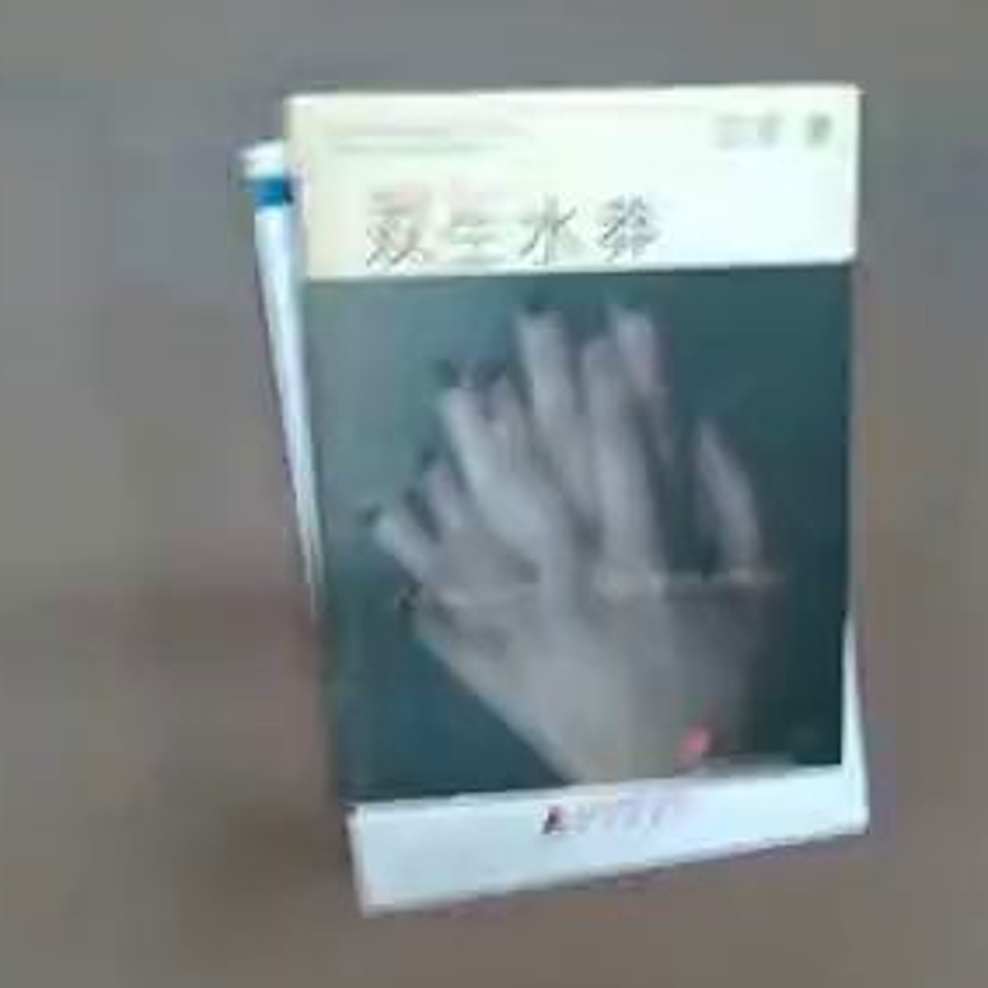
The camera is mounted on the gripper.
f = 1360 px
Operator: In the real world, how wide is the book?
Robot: Probably around 6.7 inches.
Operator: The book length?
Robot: Probably 9.5 inches.
